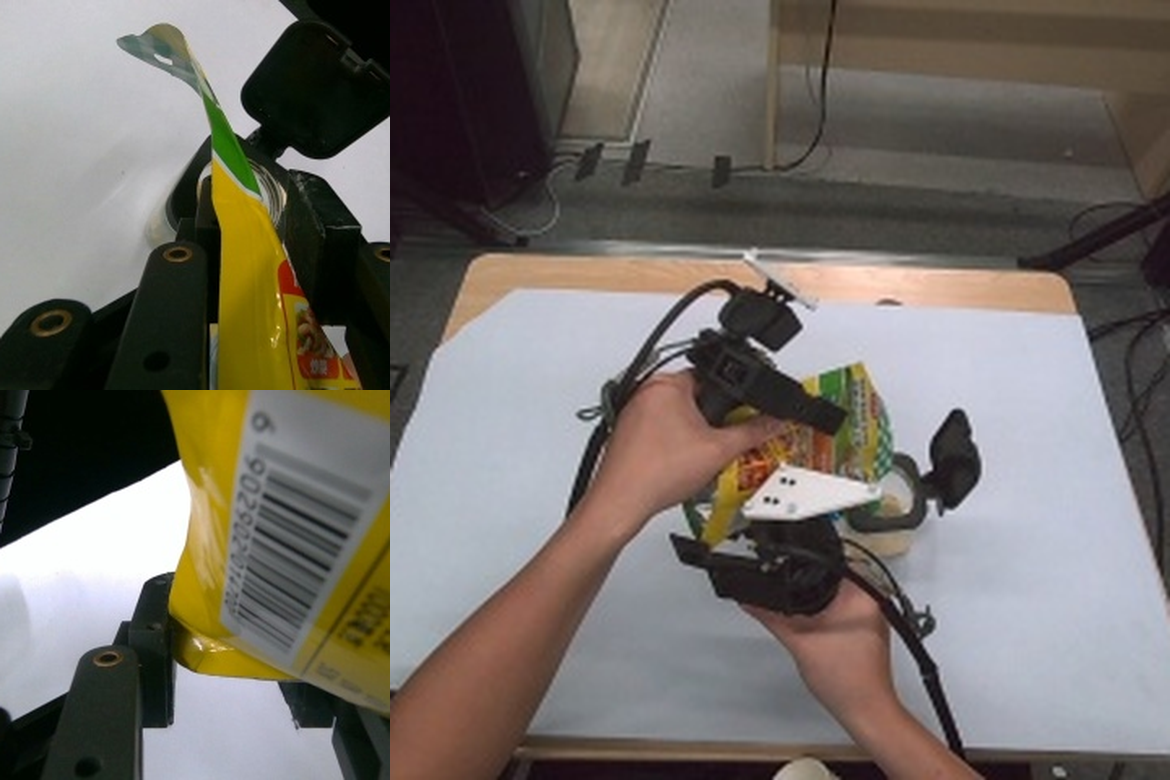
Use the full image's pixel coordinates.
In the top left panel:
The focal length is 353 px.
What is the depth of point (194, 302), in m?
0.061
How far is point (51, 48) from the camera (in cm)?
28.2
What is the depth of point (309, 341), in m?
0.075
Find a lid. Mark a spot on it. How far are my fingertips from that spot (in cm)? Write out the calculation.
Where the fingertips would meet: pixel (257, 215), depth ≈ 11.2 cm
Lid: pixel (321, 90), depth ≈ 19.7 cm
Ahead = object depth - fingertip depth = 19.7 - 11.2 = 8.5 cm
Right of the fingertips ≈ 4.4 cm
Down from the fingertips ≈ -6.5 cm
Total distance = √(ahead² + right² + down²) = √(8.5² + 4.4² + (-6.5)²) = 11.6 cm
